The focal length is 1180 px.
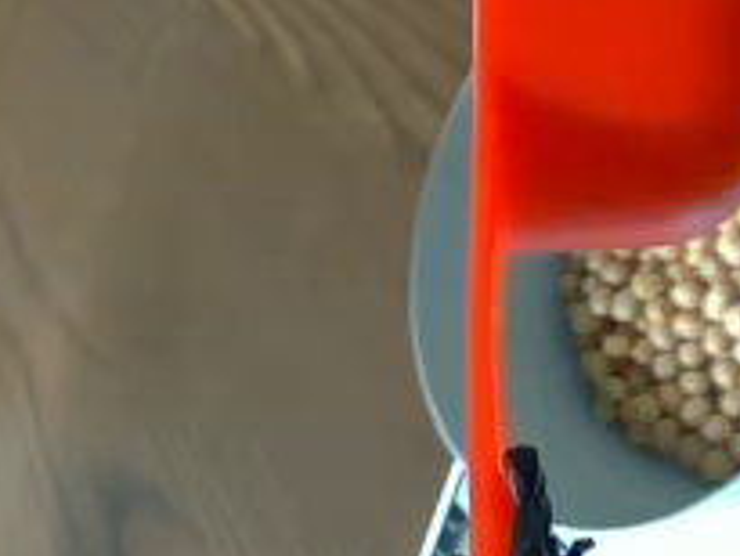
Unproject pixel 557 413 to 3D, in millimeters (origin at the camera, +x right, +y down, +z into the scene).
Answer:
(42, 30, 255)

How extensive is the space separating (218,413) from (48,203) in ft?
0.907

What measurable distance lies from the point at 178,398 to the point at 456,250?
290mm

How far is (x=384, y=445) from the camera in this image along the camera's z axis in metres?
0.401

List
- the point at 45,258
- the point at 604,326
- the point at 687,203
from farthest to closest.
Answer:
the point at 45,258
the point at 604,326
the point at 687,203

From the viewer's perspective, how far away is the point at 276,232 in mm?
490

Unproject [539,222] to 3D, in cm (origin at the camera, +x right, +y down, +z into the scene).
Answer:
(1.6, -0.5, 10.7)

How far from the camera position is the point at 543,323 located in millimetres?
270

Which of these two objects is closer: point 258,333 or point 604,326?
point 604,326

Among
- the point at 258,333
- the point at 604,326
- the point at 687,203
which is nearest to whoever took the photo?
the point at 687,203

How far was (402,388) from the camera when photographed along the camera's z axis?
399 millimetres

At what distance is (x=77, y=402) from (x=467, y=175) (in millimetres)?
407

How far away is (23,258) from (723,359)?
0.577 metres

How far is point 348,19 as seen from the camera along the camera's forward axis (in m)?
0.479

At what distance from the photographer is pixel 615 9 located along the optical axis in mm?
99

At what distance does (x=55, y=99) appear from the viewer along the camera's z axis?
0.751 metres

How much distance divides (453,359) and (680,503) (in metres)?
0.058

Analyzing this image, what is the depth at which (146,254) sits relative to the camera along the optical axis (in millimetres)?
590

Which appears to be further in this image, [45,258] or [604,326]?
[45,258]

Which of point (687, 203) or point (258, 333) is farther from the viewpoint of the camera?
point (258, 333)

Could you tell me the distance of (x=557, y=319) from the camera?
27.1 cm

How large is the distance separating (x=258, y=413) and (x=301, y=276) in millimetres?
57

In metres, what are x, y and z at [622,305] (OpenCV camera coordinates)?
(0.056, 0.006, 0.257)
